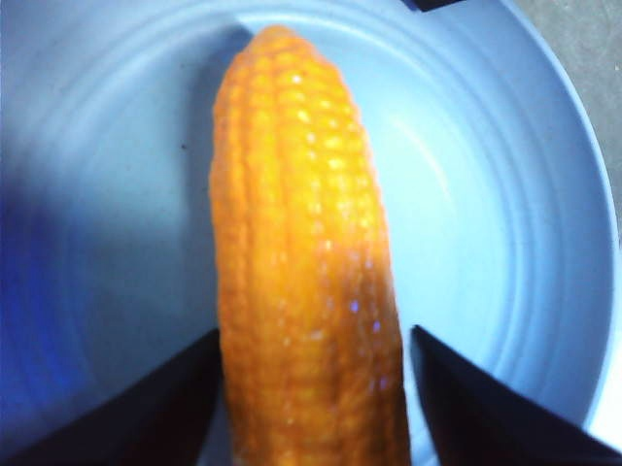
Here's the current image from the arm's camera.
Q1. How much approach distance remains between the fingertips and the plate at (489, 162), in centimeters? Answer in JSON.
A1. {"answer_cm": 8.1}

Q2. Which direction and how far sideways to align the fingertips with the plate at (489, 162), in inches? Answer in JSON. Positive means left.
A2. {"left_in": -2.8}

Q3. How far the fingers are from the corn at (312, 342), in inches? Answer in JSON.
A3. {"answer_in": 0.8}

